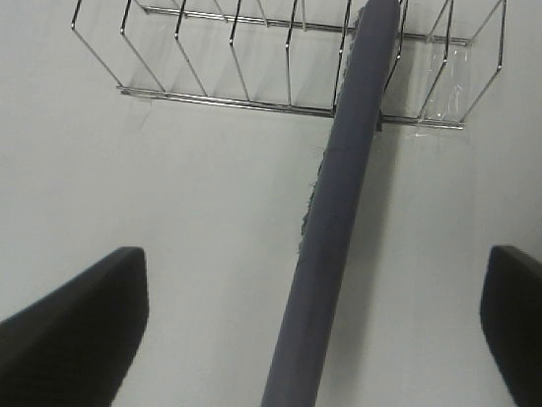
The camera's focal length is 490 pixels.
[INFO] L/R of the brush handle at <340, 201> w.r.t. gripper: Right.
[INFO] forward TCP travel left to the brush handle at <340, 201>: 16.1 cm.
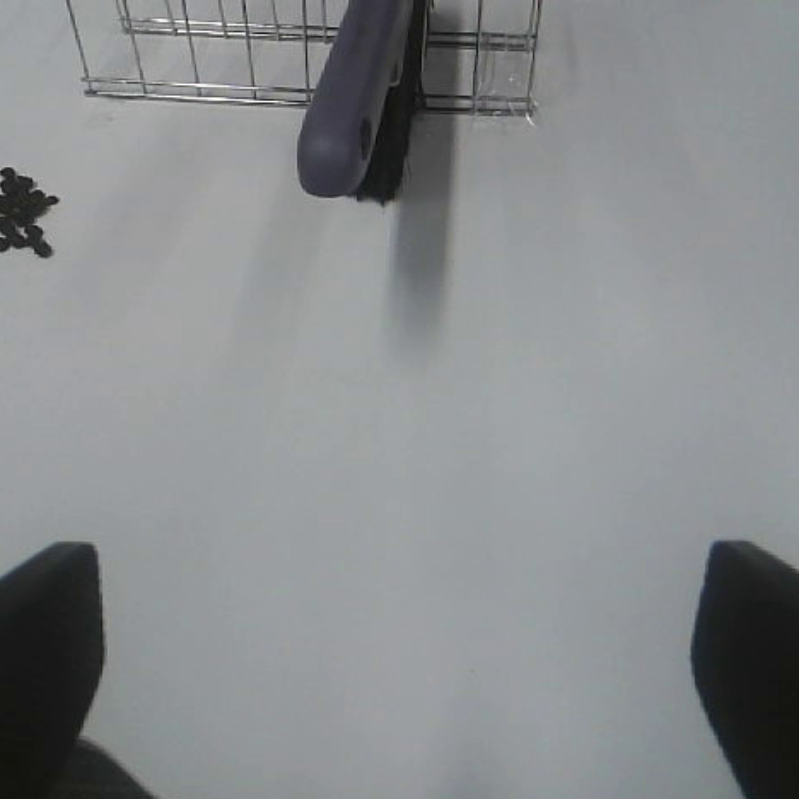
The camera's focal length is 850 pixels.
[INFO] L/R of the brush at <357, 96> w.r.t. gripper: Left.
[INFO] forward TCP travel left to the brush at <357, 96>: 27.7 cm.
